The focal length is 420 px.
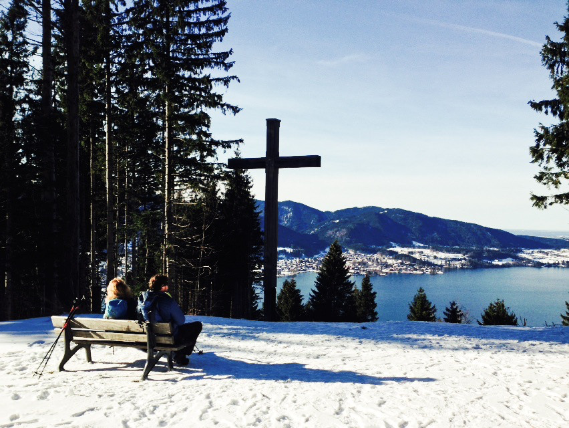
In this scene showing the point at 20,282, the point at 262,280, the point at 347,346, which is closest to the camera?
the point at 347,346

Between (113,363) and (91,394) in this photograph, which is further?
(113,363)

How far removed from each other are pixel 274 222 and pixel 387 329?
3600mm

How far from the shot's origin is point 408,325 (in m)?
10.3

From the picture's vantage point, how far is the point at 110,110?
14539 millimetres

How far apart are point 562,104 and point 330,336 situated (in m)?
12.2

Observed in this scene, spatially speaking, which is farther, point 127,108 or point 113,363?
point 127,108

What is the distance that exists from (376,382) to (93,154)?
16454mm

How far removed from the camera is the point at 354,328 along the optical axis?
973cm

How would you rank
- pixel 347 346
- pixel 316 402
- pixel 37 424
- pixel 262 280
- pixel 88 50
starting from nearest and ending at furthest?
pixel 37 424
pixel 316 402
pixel 347 346
pixel 88 50
pixel 262 280

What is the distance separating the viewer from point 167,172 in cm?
1334

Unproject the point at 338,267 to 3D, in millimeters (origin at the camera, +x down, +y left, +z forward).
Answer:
(4863, -4923, 38062)

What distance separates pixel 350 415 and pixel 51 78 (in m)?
11.2

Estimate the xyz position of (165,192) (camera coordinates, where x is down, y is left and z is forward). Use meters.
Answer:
(-0.69, 3.77, 13.38)

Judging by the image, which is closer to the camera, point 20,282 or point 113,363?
point 113,363

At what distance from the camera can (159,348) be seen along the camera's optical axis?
552cm

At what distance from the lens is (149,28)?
43.5 feet

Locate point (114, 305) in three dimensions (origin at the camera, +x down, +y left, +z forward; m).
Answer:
(1.30, 2.42, 5.98)

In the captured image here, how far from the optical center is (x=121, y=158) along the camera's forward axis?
56.9 ft

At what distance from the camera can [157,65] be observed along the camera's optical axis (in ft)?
42.1

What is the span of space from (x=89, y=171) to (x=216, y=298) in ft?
36.6

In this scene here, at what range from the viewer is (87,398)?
4.55 metres

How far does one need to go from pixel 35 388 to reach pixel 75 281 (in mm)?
6488
